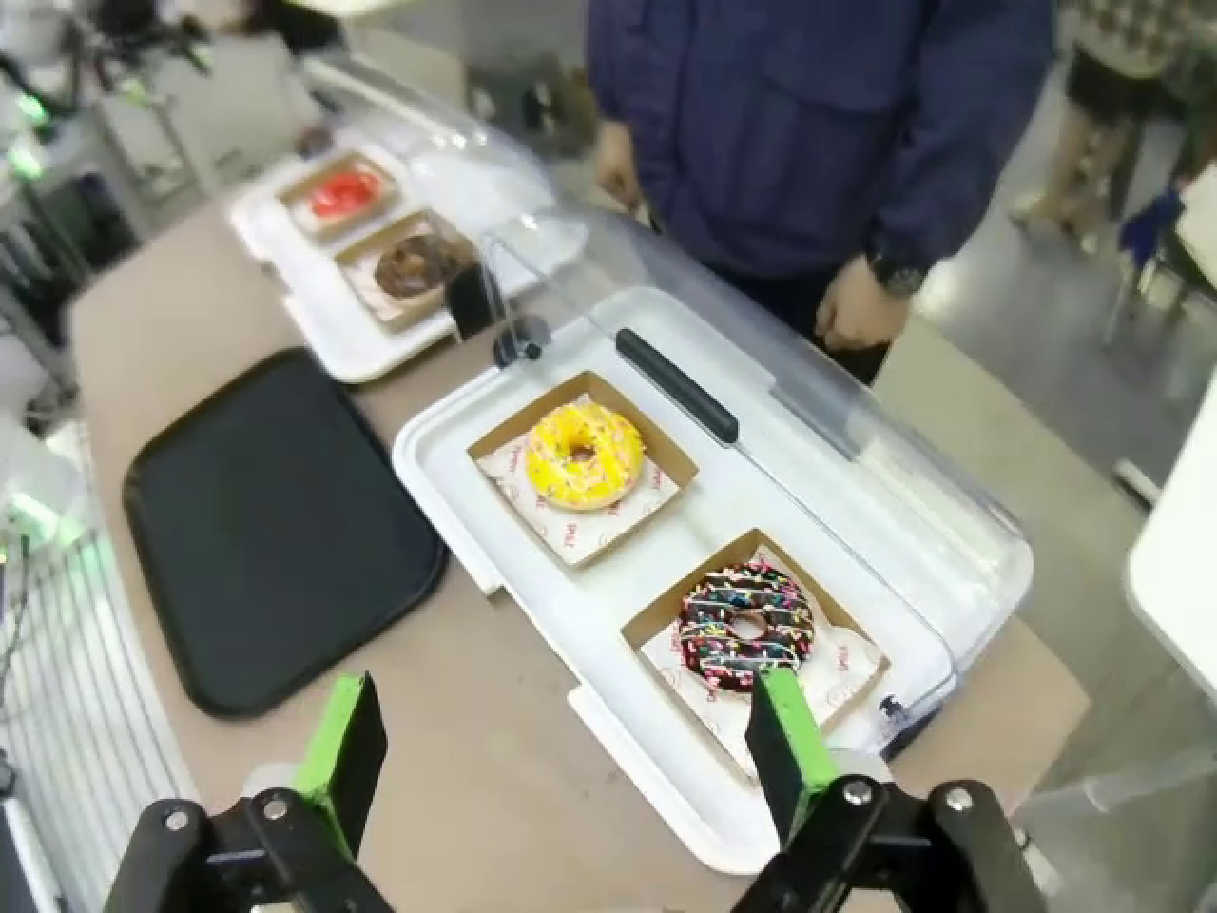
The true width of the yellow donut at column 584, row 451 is 9.3 cm.
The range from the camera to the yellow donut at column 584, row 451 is 55.8 cm.
